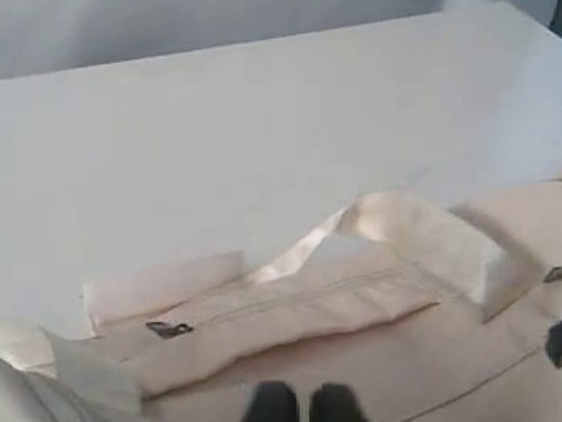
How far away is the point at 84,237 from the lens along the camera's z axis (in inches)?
23.37

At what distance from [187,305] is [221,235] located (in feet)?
0.424

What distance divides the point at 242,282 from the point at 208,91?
0.314 m

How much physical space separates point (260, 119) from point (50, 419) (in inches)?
21.58

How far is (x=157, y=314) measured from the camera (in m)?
0.525

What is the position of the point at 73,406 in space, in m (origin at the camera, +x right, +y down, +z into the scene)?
(-0.067, 0.063, 0.256)

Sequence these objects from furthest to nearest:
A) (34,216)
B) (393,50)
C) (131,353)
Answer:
(393,50)
(34,216)
(131,353)

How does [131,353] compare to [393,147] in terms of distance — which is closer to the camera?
[131,353]

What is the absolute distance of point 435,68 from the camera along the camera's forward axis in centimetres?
91.2

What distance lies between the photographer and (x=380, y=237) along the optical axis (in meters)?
0.542

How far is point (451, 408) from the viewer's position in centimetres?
41.7

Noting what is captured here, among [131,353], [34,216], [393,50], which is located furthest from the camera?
[393,50]

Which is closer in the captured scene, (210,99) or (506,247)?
(506,247)

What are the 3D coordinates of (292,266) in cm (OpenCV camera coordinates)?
(0.8, 3.9, 55.1)

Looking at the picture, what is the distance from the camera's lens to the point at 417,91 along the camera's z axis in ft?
2.823

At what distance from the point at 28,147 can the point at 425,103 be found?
40.5 cm

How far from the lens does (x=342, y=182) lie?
696 mm

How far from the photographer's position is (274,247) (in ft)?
2.006

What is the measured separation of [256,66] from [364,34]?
0.176 meters

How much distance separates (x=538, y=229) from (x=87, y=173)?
0.364 metres

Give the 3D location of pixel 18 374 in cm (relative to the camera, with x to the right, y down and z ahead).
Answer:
(-8.8, 5.5, 26.6)

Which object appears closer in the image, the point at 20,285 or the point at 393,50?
the point at 20,285

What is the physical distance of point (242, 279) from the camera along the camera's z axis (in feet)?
1.831
